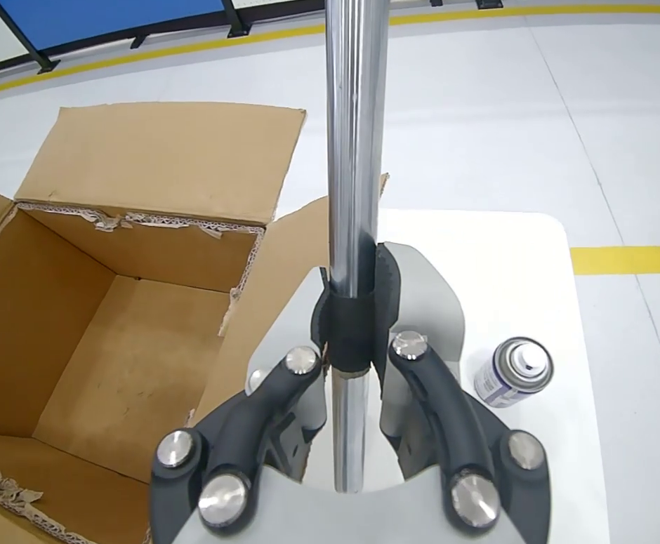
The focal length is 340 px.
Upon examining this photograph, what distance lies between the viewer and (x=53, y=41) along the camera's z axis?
2.209m

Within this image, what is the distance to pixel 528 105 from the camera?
129.3 cm

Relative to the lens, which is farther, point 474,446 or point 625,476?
point 625,476

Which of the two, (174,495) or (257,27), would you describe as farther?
(257,27)

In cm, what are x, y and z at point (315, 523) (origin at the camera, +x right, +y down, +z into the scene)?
(-0.3, 4.3, 5.9)

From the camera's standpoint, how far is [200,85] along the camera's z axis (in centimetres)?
182.3

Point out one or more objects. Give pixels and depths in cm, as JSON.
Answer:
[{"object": "spray can", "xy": [511, 370], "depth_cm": 24.5}, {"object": "metal tube", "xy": [354, 93], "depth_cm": 8.9}]

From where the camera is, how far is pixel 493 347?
0.347 metres

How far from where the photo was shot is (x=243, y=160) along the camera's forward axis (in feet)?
0.975

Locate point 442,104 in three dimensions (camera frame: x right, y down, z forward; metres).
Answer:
(0.478, -0.709, 1.394)

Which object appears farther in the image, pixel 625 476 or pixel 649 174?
pixel 649 174

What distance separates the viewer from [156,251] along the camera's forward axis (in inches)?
14.64

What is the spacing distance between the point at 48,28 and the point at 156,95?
107.8 centimetres

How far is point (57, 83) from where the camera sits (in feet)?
7.106

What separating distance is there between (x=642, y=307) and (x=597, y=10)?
1.748m

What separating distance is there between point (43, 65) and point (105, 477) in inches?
119.46

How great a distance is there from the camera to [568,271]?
36.5 centimetres

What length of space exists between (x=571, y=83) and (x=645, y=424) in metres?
1.353
